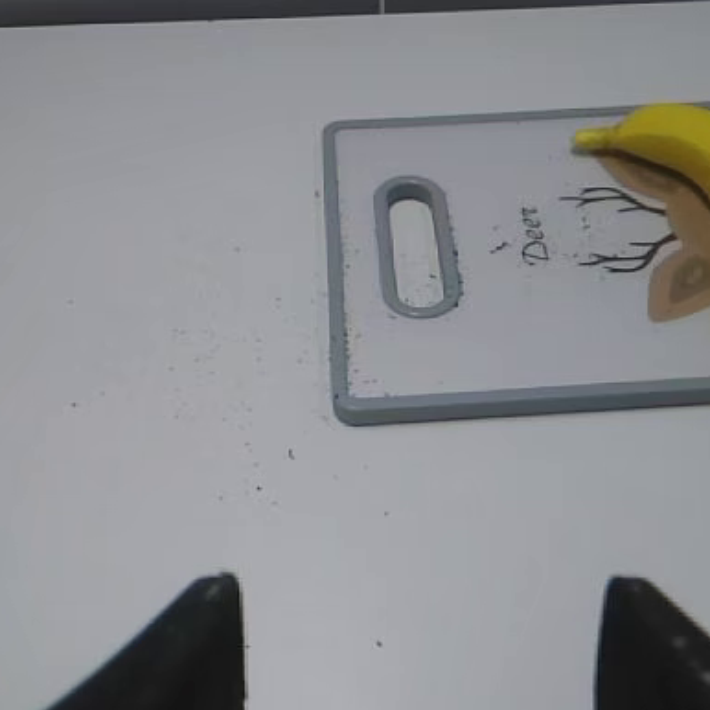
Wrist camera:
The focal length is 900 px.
How far are the pincers' tips from the cutting board at (569, 284)? Use mm.
Answer: 360 millimetres
The plastic banana at (690, 140), relative to the gripper: left side or right side?
Answer: Right
What is the forward (approach-axis) distance from the jaw tips to the plastic banana at (690, 140)? Use mm.
Answer: 403 millimetres
Which vertical way does the arm shift, in its camera's picture, to aim straight at the plastic banana at (690, 140)?
Answer: Up
